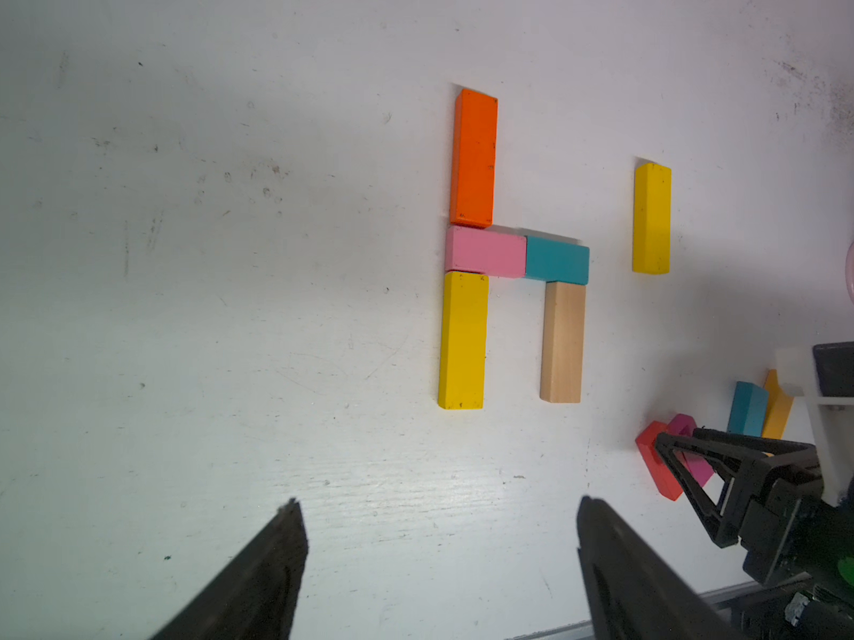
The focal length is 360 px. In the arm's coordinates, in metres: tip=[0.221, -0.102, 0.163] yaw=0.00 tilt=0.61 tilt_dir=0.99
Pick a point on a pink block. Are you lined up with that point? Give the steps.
Pink block: at (480, 252)
Going straight down, the gripper lands at: (367, 403)
Error right in the picture ≈ 0.076 m
Error up in the picture ≈ 0.097 m
Picture right, in the arm's axes = (cos(yaw), sin(yaw)) = (cos(0.00), sin(0.00)) = (1.000, 0.000)
Picture up, in the arm's axes = (-sin(yaw), cos(yaw)) = (0.000, 1.000)
Move = error right × picture right + error up × picture up = 0.076 × (1.000, 0.000) + 0.097 × (0.000, 1.000) = (0.076, 0.097) m
Goal = tip + move = (0.221, -0.102) + (0.076, 0.097) = (0.297, -0.005) m
Distance to move = √(0.076² + 0.097²) = 0.123 m
Lined up (within 0.02 m)? 0.123 ≥ 0.02, so no
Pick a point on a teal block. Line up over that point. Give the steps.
Teal block: at (555, 261)
Going straight down, the gripper lands at: (367, 403)
Error right in the picture ≈ 0.140 m
Error up in the picture ≈ 0.095 m
Picture right, in the arm's axes = (cos(yaw), sin(yaw)) = (cos(0.00), sin(0.00)) = (1.000, 0.000)
Picture up, in the arm's axes = (-sin(yaw), cos(yaw)) = (0.000, 1.000)
Move = error right × picture right + error up × picture up = 0.140 × (1.000, 0.000) + 0.095 × (0.000, 1.000) = (0.140, 0.095) m
Goal = tip + move = (0.221, -0.102) + (0.140, 0.095) = (0.361, -0.007) m
Distance to move = √(0.140² + 0.095²) = 0.169 m
Already lined up (within 0.02 m)? 0.169 ≥ 0.02, so no
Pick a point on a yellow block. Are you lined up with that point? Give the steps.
Yellow block: at (466, 287)
Going straight down, the gripper lands at: (367, 403)
Error right in the picture ≈ 0.065 m
Error up in the picture ≈ 0.073 m
Picture right, in the arm's axes = (cos(yaw), sin(yaw)) = (cos(0.00), sin(0.00)) = (1.000, 0.000)
Picture up, in the arm's axes = (-sin(yaw), cos(yaw)) = (0.000, 1.000)
Move = error right × picture right + error up × picture up = 0.065 × (1.000, 0.000) + 0.073 × (0.000, 1.000) = (0.065, 0.073) m
Goal = tip + move = (0.221, -0.102) + (0.065, 0.073) = (0.286, -0.029) m
Distance to move = √(0.065² + 0.073²) = 0.098 m
Lined up (within 0.02 m)? 0.098 ≥ 0.02, so no
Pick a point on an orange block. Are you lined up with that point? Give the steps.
Orange block: at (473, 176)
Going straight down, the gripper lands at: (367, 403)
Error right in the picture ≈ 0.071 m
Error up in the picture ≈ 0.147 m
Picture right, in the arm's axes = (cos(yaw), sin(yaw)) = (cos(0.00), sin(0.00)) = (1.000, 0.000)
Picture up, in the arm's axes = (-sin(yaw), cos(yaw)) = (0.000, 1.000)
Move = error right × picture right + error up × picture up = 0.071 × (1.000, 0.000) + 0.147 × (0.000, 1.000) = (0.071, 0.147) m
Goal = tip + move = (0.221, -0.102) + (0.071, 0.147) = (0.292, 0.045) m
Distance to move = √(0.071² + 0.147²) = 0.163 m
Lined up (within 0.02 m)? 0.163 ≥ 0.02, so no
